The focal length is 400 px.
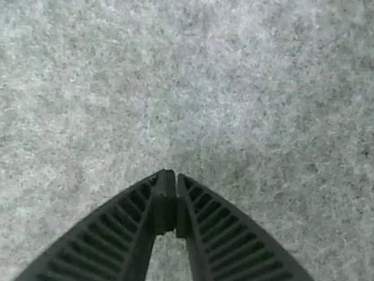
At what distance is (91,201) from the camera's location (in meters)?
0.14

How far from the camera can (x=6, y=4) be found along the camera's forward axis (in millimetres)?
139

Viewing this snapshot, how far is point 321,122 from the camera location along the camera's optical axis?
14.0 cm

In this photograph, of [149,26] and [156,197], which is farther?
[149,26]

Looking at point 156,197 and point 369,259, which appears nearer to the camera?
point 156,197

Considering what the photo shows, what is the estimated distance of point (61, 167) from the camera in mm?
138

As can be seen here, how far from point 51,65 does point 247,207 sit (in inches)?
3.27

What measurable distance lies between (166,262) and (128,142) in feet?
0.14

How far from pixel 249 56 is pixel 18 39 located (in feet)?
0.26

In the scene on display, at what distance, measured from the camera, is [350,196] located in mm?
140

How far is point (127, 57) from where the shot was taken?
0.14 meters

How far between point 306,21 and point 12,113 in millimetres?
107

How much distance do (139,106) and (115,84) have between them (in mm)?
11

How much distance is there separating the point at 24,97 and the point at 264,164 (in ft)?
0.28

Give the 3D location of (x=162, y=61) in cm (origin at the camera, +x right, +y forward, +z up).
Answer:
(-0.9, 14.0, 2.7)

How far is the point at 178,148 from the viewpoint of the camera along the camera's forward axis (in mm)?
139

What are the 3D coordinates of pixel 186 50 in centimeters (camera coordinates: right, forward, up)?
(0.0, 14.0, 3.2)

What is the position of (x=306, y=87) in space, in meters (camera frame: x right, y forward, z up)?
(0.042, 0.141, 0.019)

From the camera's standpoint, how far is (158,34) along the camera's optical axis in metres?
0.14

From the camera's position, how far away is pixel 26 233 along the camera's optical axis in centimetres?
13.7
